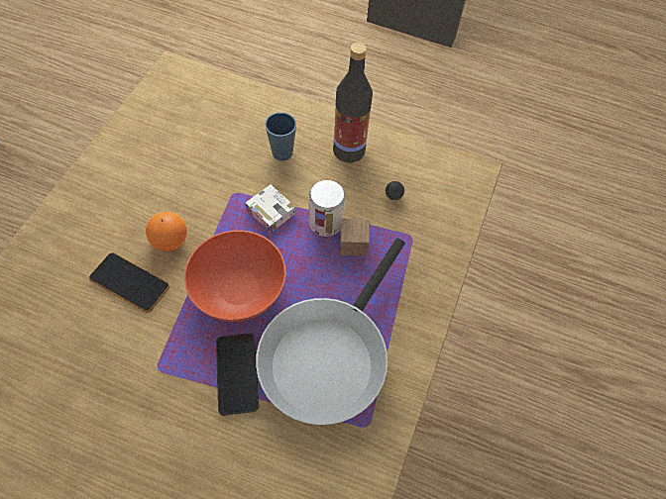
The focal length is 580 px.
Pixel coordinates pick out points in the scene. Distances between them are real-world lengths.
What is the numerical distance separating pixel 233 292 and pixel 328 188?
0.927 feet

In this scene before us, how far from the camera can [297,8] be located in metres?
2.62

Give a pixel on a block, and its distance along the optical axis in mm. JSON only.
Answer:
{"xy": [354, 237], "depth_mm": 1173}

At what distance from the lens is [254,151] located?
4.414ft

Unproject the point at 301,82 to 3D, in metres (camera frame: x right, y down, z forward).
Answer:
(-0.128, -0.688, 2.388)

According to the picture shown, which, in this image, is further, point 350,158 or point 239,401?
point 350,158

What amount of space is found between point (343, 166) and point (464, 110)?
119.4 centimetres

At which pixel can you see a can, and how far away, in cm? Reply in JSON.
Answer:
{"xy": [326, 207], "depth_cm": 114.3}

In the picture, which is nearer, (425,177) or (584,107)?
(425,177)

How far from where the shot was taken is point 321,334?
1.12 metres

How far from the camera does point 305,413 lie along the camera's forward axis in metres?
1.04

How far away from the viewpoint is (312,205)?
45.45 inches

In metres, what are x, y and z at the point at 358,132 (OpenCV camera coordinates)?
(0.055, -0.254, 1.251)

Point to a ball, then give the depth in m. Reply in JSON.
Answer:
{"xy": [394, 190], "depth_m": 1.258}

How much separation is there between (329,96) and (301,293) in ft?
4.54

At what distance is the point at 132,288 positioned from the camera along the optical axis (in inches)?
45.43

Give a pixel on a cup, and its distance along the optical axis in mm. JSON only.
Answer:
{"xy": [280, 143], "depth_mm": 1269}

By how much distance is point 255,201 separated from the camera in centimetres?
124.3

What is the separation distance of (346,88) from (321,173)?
22.4 centimetres

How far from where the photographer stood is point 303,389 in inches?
42.06
